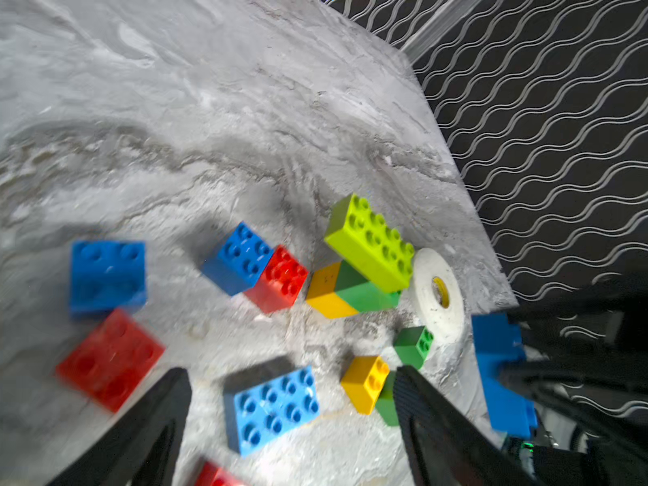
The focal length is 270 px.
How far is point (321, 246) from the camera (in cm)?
28.4
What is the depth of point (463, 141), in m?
0.67
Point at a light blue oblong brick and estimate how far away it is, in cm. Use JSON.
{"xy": [273, 408], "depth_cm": 18.0}
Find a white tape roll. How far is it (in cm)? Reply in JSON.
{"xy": [438, 295], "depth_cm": 38.8}
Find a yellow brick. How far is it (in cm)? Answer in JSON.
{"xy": [326, 290], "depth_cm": 23.1}
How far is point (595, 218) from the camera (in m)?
0.50
